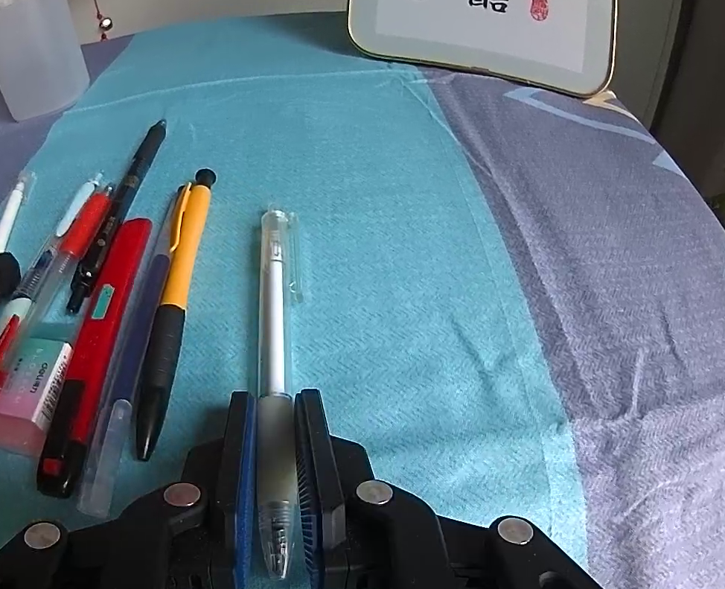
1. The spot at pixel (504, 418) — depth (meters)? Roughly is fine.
0.13m
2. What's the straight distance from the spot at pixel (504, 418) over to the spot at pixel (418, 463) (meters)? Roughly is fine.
0.03m
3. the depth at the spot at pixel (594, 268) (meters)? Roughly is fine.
0.17m
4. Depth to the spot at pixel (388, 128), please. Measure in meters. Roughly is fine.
0.23m
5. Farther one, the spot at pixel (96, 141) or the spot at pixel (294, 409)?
the spot at pixel (96, 141)
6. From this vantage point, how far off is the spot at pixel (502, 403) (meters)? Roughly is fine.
0.13m
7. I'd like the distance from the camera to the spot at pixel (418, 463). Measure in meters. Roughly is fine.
0.12m
